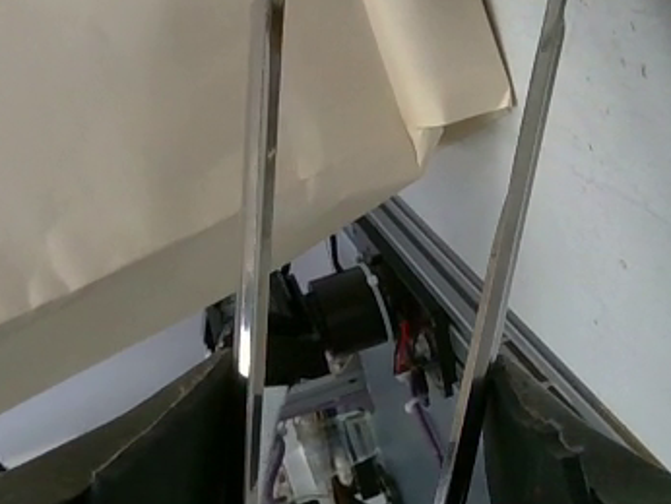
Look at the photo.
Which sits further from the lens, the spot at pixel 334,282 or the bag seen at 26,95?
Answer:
That would be the spot at pixel 334,282.
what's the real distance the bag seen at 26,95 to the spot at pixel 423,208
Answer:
They're about 9.8 inches apart.
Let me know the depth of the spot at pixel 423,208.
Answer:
Around 17.6 inches.
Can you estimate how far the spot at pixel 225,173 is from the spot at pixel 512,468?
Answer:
About 7.2 inches, straight-line.
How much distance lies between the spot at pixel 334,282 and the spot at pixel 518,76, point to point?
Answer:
approx 12.1 inches
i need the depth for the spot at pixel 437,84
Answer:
Roughly 10.9 inches from the viewpoint.
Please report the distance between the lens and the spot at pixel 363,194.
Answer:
I'd say 11.8 inches.
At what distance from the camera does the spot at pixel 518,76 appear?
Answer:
The camera is 10.7 inches from the spot at pixel 518,76.
